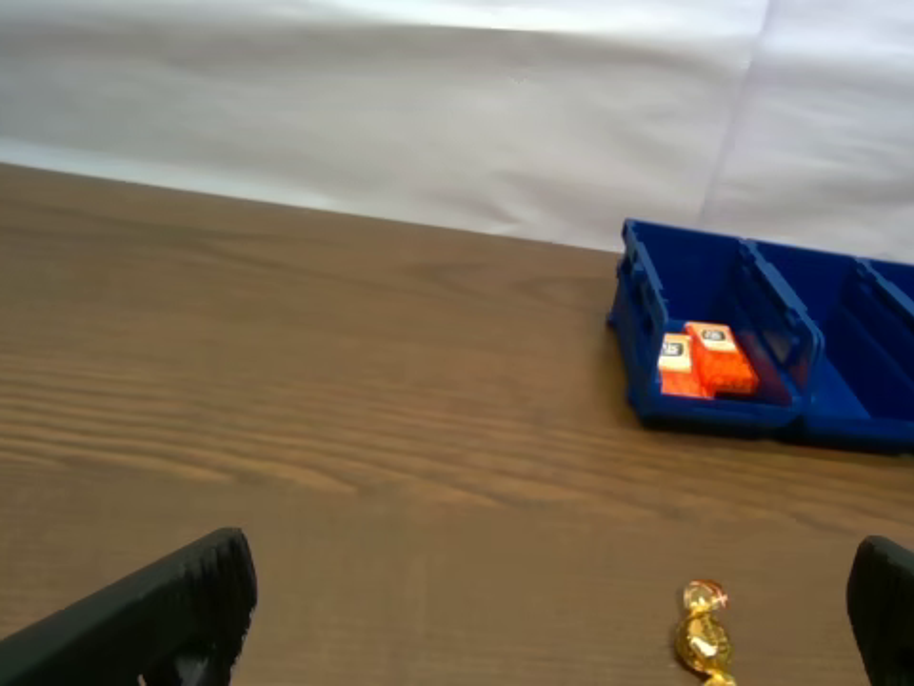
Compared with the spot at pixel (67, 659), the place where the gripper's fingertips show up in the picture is higher.
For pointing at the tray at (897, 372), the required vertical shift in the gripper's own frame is down.
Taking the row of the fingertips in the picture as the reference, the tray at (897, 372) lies above it.
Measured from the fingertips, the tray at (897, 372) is 41.0 cm away.
